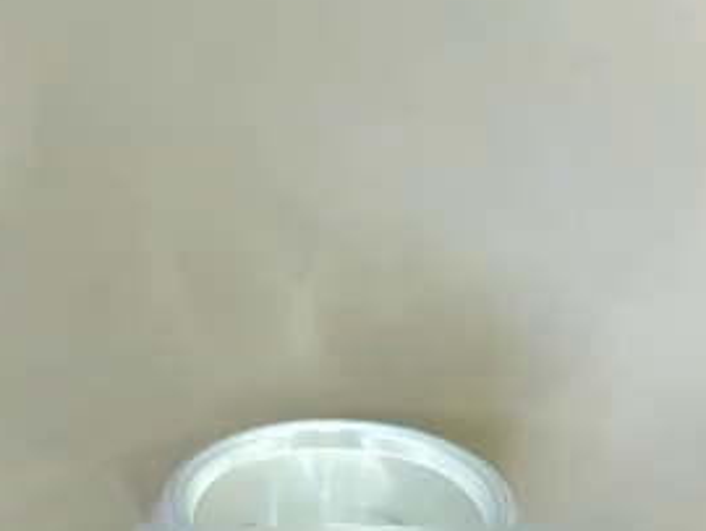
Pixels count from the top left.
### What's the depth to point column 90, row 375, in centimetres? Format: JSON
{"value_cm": 13.6}

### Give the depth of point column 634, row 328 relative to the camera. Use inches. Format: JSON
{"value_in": 5.8}

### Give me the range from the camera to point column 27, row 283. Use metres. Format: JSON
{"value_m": 0.130}

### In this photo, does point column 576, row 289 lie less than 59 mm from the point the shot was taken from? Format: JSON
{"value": false}

